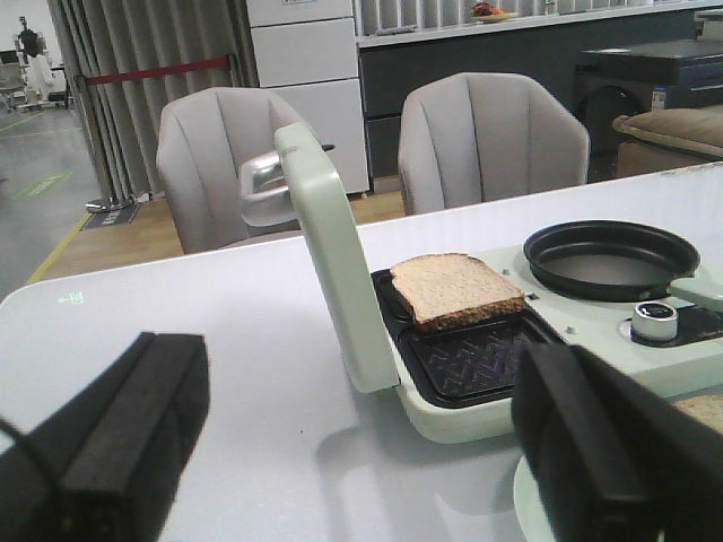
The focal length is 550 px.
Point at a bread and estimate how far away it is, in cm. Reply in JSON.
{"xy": [447, 290], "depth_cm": 54.1}
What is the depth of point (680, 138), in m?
1.638
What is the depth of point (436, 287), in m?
0.549
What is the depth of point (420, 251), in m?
0.811
